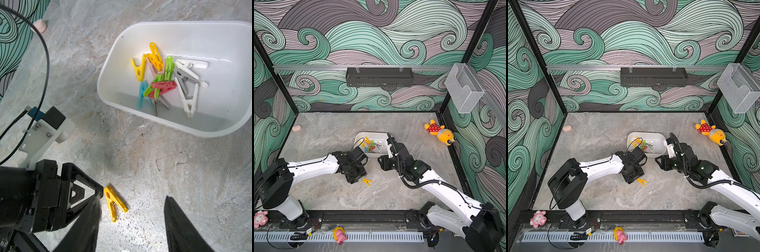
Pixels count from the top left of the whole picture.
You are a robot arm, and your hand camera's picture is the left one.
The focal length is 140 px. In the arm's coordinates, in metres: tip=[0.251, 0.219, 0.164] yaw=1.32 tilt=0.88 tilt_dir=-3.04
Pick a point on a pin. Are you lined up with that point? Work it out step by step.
Pin: at (114, 201)
Spot straight below the gripper: (165, 190)
Offset right in the picture ≈ -0.090 m
Offset up in the picture ≈ -0.019 m
Picture right, in the arm's axes = (cos(yaw), sin(yaw)) = (cos(1.32), sin(1.32)) = (0.248, 0.969)
Picture up, in the arm's axes = (-sin(yaw), cos(yaw)) = (-0.969, 0.248)
Move = offset right · picture right + offset up · picture up = -0.090 · (0.248, 0.969) + (-0.019) · (-0.969, 0.248) = (-0.004, -0.092) m
New position = tip + move = (0.251, 0.219) + (-0.004, -0.092) = (0.247, 0.127) m
Distance to move = √((-0.004)² + (-0.092)²) = 0.092 m
Lined up (within 0.02 m)? 0.092 ≥ 0.02, so no
